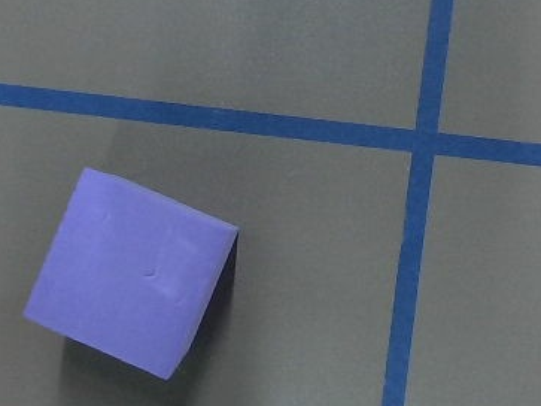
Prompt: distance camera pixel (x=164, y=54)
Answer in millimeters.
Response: 316 mm

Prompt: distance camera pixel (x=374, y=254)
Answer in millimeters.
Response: 313 mm

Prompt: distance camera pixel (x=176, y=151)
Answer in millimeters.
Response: 316 mm

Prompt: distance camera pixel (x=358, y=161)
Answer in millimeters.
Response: 313 mm

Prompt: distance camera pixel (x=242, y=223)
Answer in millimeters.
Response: 315 mm

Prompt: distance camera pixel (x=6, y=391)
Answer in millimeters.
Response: 319 mm

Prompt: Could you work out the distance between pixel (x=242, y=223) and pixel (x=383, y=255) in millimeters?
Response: 66 mm

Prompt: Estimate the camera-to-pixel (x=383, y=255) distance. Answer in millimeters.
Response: 313 mm

